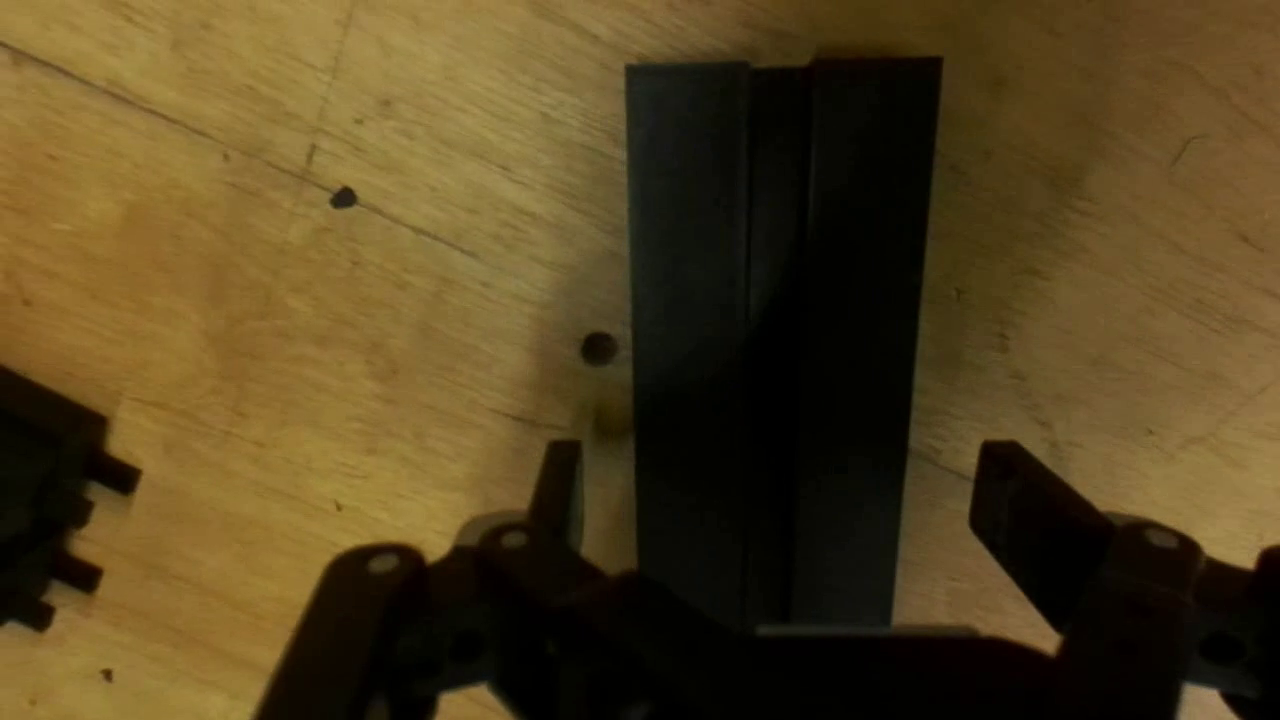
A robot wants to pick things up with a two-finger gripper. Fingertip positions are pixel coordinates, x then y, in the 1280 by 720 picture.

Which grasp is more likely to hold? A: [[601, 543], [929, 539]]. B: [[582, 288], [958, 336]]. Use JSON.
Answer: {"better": "B", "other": "off_balance"}

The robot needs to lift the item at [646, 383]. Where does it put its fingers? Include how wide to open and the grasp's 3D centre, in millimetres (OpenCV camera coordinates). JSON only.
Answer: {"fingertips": [[592, 359], [947, 355]], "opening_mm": 85, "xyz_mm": [30, -2, 178]}

